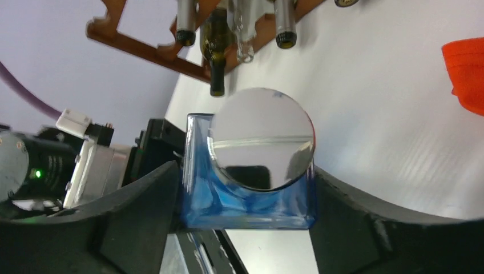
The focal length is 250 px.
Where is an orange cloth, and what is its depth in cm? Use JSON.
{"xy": [463, 51], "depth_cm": 14.0}
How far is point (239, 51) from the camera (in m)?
0.431
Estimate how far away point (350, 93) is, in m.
0.275
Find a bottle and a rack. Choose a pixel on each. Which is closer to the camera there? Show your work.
Bottle: at (185, 36), depth ~ 35.5 cm
Rack: at (162, 55), depth ~ 48.5 cm
Comparison: 35.5 < 48.5
Closer: bottle
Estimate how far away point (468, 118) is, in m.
0.185
